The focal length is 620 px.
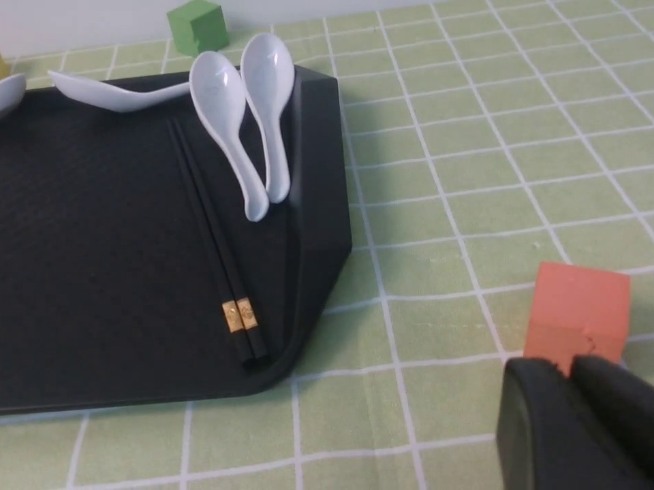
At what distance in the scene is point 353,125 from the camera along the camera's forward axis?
0.43m

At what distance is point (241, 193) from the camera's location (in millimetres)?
389

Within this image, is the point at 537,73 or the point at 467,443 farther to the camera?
the point at 537,73

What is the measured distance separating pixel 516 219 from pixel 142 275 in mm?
210

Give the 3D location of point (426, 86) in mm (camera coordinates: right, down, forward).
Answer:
(73, -117, 461)

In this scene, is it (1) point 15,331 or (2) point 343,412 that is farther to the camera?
(1) point 15,331

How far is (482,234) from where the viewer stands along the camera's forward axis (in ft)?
1.11

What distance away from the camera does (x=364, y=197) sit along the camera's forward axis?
37.6cm

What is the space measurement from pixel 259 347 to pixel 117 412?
71 mm

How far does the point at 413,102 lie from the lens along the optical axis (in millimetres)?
448

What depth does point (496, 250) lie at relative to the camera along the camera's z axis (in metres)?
0.33

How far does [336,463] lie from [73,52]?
49.3 cm

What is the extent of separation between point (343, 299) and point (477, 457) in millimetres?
103

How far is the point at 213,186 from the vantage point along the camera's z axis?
39.7 centimetres

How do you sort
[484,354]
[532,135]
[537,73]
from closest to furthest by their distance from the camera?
[484,354]
[532,135]
[537,73]

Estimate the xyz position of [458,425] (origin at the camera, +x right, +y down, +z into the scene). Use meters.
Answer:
(0.054, 0.075, 0.258)

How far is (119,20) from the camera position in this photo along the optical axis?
1.896 ft

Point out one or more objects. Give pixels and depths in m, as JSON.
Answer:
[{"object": "orange cube", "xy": [578, 309], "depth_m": 0.254}]
